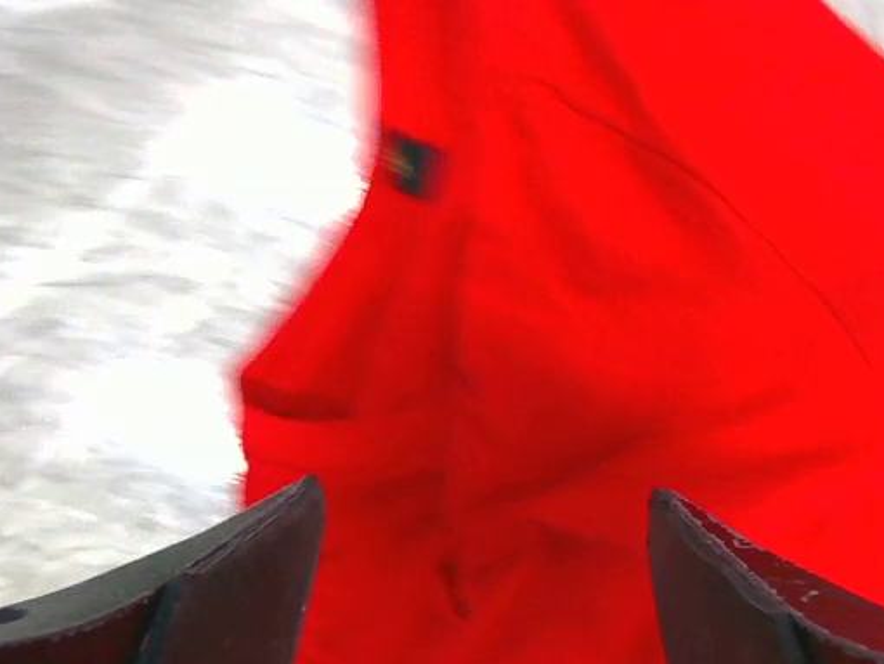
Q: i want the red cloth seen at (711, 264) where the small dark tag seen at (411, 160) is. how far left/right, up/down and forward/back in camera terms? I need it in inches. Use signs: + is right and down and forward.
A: [-3.9, -1.1, -0.7]
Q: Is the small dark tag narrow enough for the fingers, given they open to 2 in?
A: yes
